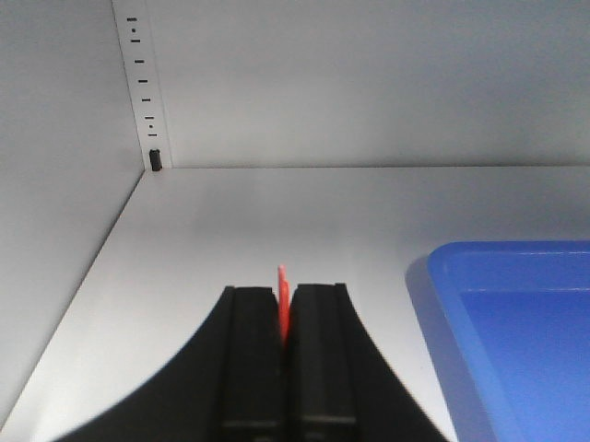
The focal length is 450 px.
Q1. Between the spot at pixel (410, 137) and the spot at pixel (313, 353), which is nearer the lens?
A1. spot at pixel (313, 353)

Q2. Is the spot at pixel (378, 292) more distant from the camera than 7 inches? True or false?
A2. True

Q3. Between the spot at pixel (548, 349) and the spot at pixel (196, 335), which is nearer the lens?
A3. spot at pixel (196, 335)

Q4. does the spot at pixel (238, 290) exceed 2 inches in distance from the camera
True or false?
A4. True

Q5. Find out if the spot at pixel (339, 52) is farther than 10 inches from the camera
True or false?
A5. True

